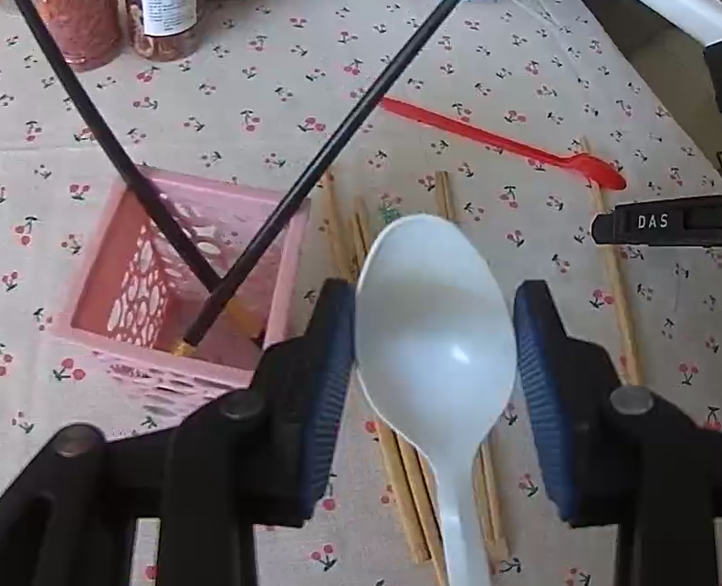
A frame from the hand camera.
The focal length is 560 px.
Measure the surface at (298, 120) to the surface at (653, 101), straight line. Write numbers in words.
Thirty-one centimetres
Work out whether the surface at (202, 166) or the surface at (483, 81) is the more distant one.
The surface at (483, 81)
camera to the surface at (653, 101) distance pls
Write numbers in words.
Forty-two centimetres
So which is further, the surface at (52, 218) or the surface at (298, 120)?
The surface at (298, 120)
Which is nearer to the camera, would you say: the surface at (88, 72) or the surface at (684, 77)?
The surface at (88, 72)
